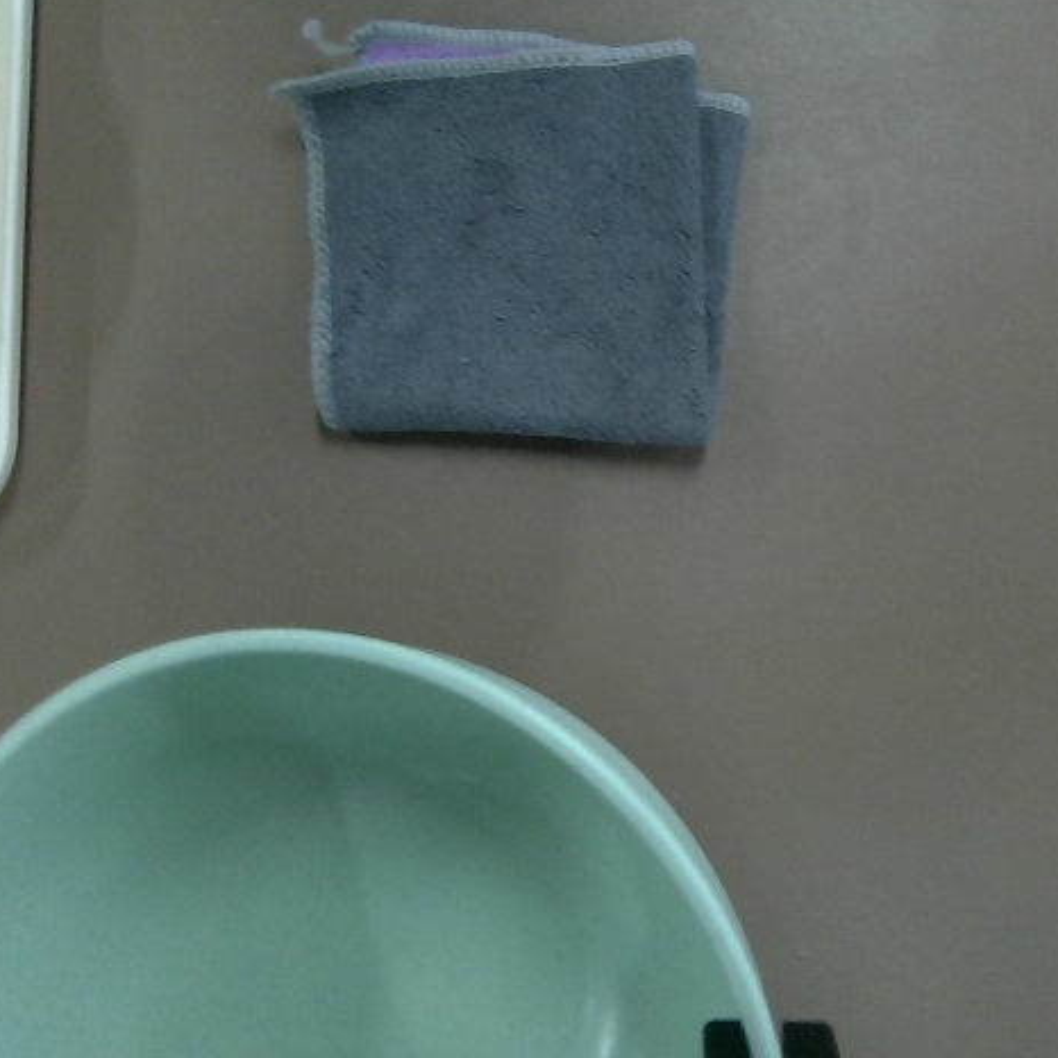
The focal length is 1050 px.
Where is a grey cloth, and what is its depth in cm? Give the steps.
Pixel: (518, 241)
Endpoints: (310, 225), (729, 245)
Size in the image = √((729 − 310)² + (245 − 225)²) = 419 px
True size ≈ 12.9 cm
Depth = focal length × true size / size in the image = 1050 × 12.9 / 419 = 32.3 cm
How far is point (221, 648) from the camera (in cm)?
17.4
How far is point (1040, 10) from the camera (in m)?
0.330
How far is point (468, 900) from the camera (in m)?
0.204
